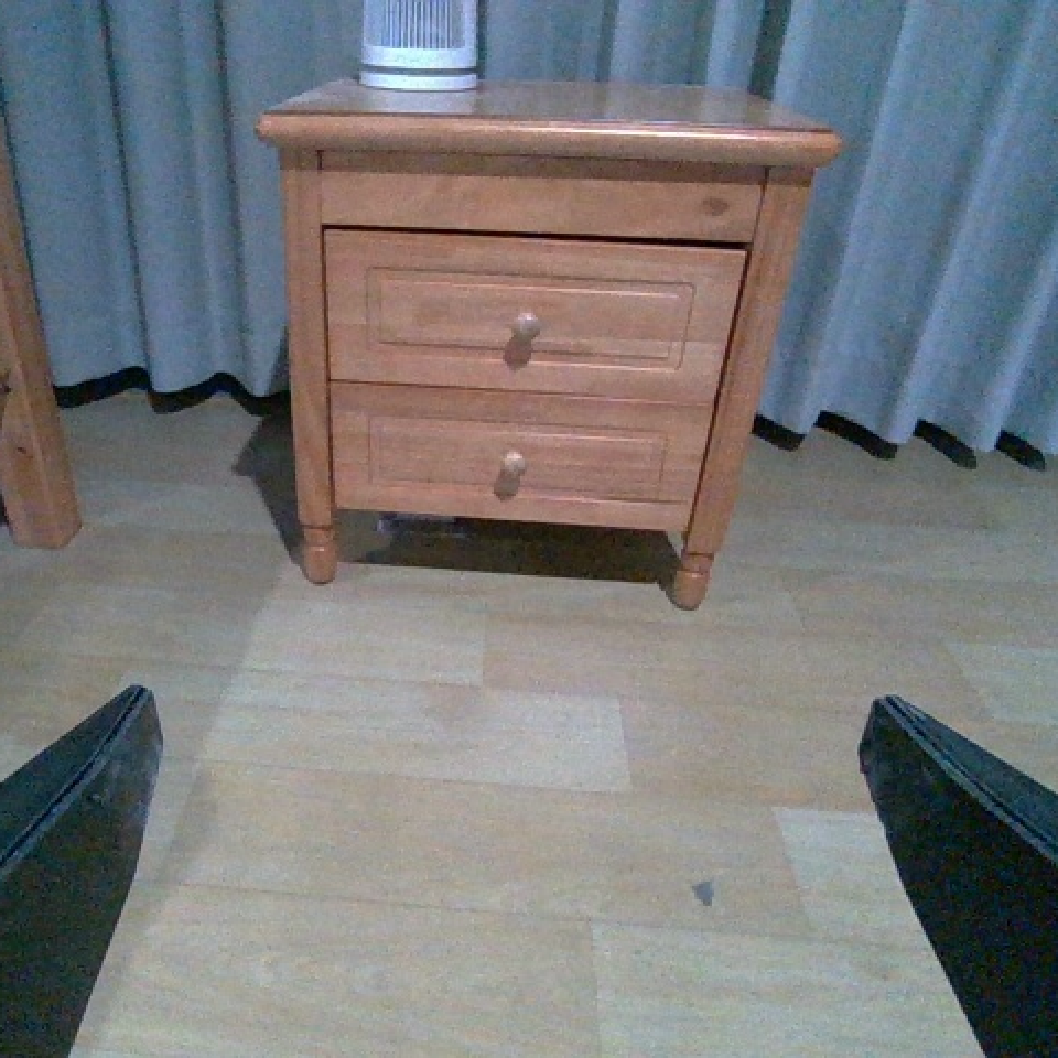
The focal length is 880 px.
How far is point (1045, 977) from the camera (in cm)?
7.5
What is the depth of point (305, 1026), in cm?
57.2
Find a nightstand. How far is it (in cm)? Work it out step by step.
Location: (541, 270)
Edges: (289, 318), (768, 353)
Span in the image = sqrt((768 - 289)^2 + (353 - 318)^2) = 480 px
Real span: about 44.5 cm
Depth = focal length * real span / span in the image = 880 * 44.5 / 480 = 81.6 cm
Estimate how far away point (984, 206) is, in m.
1.100
